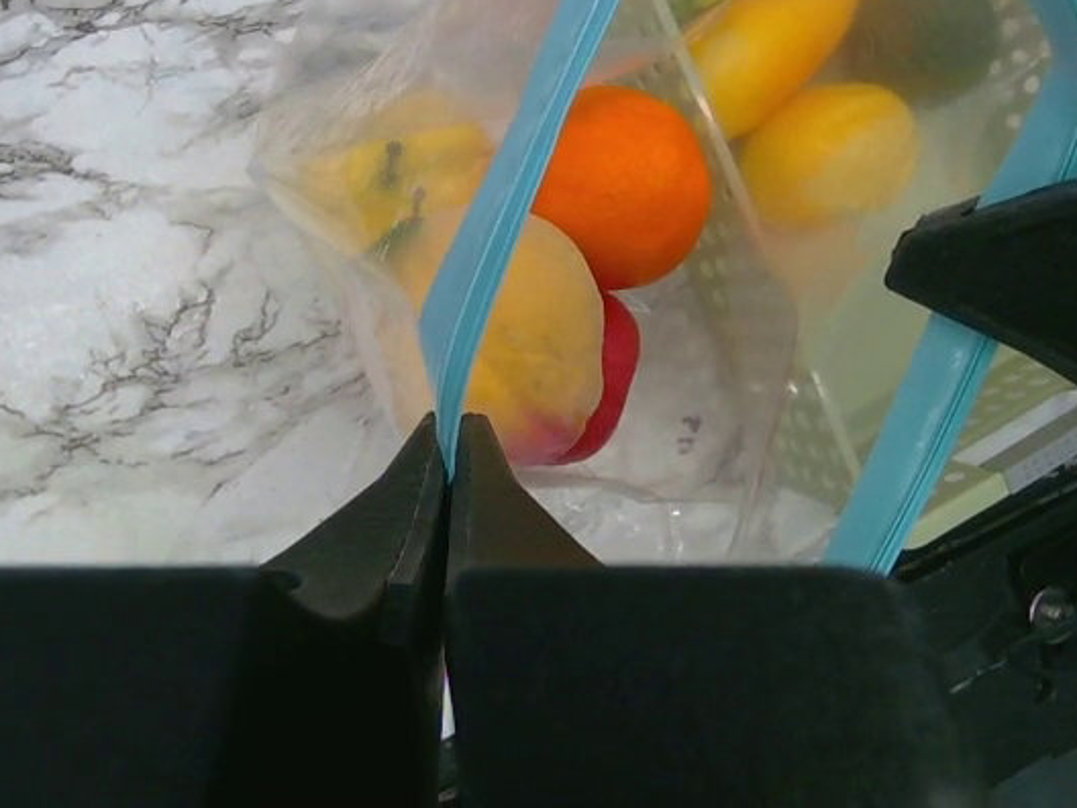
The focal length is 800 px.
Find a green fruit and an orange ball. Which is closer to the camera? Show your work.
Green fruit: pixel (925, 33), depth ≈ 37.2 cm
Orange ball: pixel (625, 190), depth ≈ 26.8 cm
Compare the depths: 26.8 < 37.2
Closer: orange ball
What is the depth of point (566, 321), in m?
0.221
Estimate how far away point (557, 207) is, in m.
0.271
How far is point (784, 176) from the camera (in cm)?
35.0
